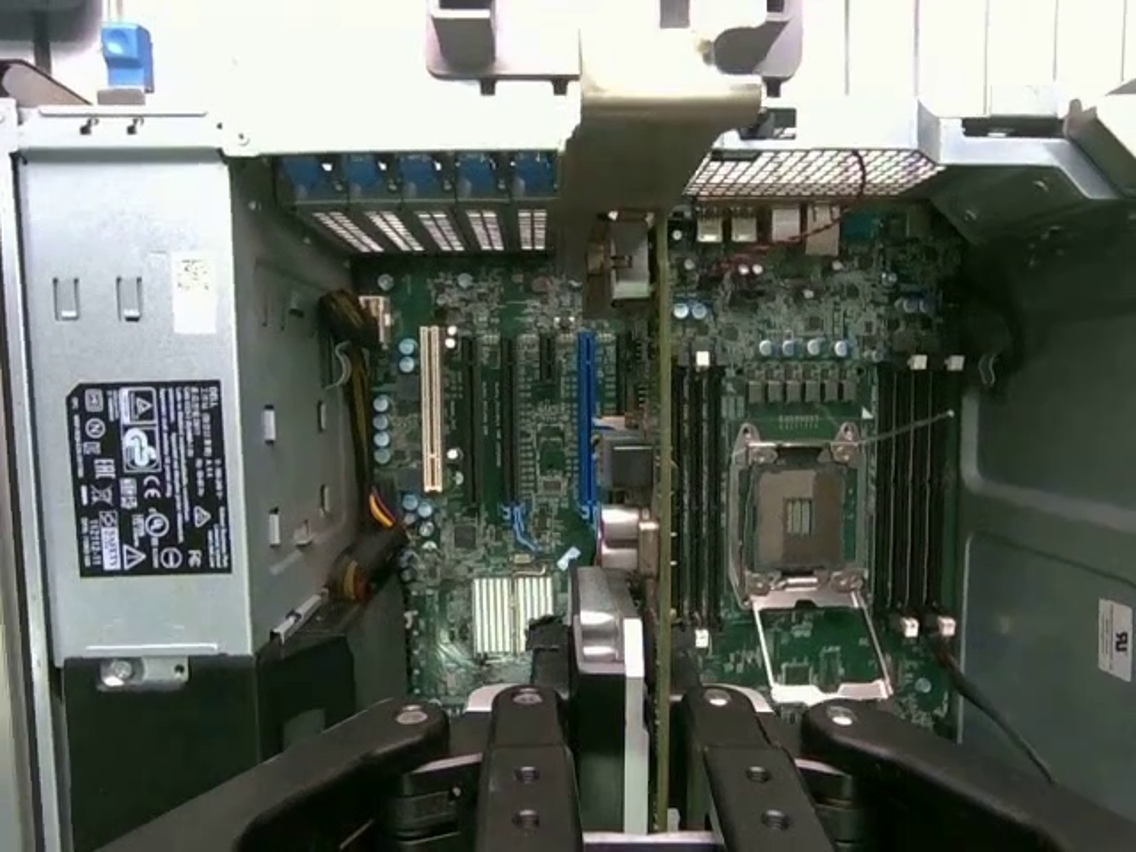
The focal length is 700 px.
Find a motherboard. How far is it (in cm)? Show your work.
Location: (515, 403)
Edge pixels: (373, 465), (948, 465)
Apparent size = 948 - 373 = 575 px
Physical size ≈ 31.3 cm
Depth = focal length × physical size / apparent size = 700 × 31.3 / 575 = 38.1 cm
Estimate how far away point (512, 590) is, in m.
0.38
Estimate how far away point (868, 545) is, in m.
0.39
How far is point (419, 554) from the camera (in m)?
0.38
